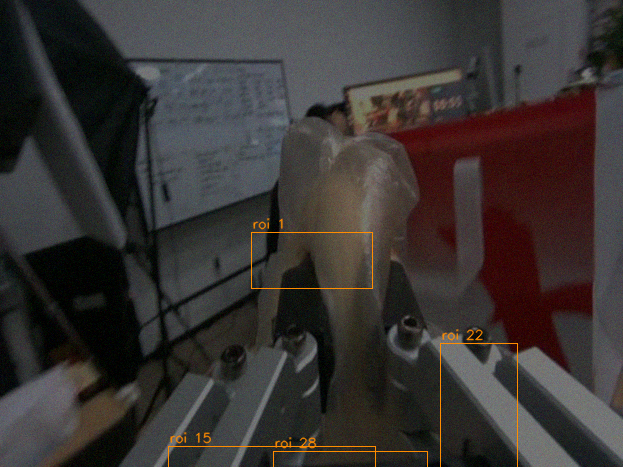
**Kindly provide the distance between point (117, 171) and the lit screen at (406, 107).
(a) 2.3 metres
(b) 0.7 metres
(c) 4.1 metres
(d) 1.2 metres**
d

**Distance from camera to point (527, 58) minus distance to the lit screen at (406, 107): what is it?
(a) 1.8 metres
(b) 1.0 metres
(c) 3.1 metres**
c

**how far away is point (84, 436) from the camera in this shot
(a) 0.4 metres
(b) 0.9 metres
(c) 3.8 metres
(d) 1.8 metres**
a

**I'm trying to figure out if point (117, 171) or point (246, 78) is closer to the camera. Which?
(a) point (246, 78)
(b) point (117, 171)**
b

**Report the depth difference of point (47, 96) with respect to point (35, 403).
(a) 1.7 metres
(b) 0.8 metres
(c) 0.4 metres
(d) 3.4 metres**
c

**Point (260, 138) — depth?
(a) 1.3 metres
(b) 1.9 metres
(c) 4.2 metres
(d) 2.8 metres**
d

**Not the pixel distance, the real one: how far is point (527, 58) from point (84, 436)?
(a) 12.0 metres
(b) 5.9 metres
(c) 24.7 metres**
b

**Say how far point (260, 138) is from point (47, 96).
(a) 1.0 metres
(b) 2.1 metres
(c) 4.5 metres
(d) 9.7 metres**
b

